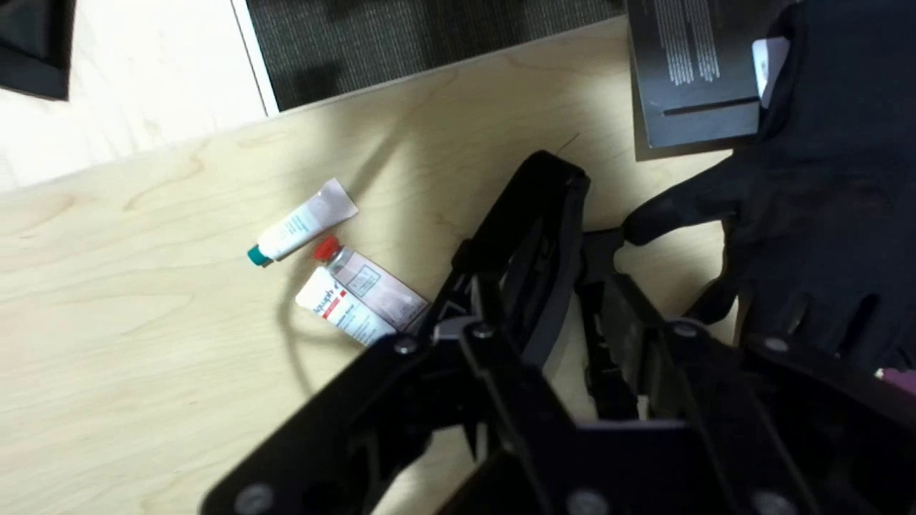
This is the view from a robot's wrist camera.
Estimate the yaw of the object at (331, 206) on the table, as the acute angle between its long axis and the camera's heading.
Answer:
60 deg
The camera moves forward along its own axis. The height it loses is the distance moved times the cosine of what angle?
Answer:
15 deg
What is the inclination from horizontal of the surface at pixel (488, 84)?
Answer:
0 deg
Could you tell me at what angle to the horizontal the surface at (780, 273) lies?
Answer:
55 deg
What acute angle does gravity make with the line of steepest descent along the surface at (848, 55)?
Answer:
71 deg
